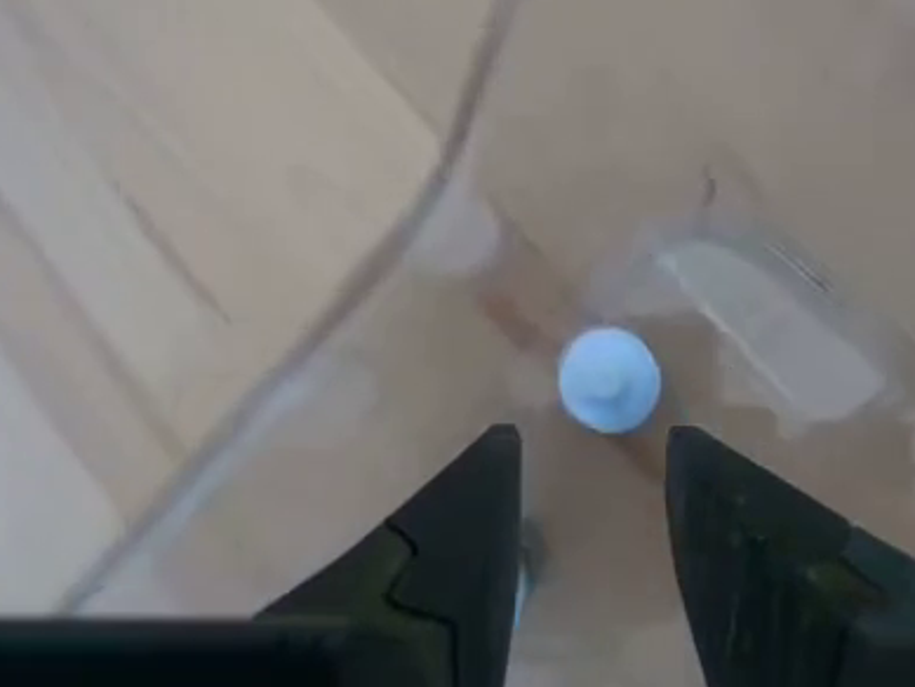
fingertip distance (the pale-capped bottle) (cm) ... 5.4
